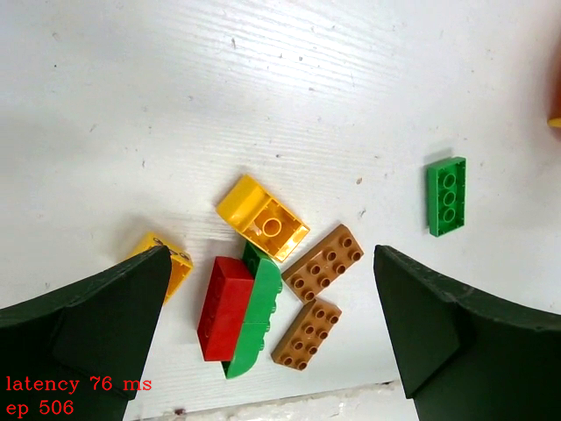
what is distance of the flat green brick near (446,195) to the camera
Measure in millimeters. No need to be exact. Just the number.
294
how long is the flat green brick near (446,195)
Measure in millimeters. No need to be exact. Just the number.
67
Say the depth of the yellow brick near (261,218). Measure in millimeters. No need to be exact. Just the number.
221
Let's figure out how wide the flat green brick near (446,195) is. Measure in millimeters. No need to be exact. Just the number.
35
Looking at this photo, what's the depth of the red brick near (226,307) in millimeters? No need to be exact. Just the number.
218
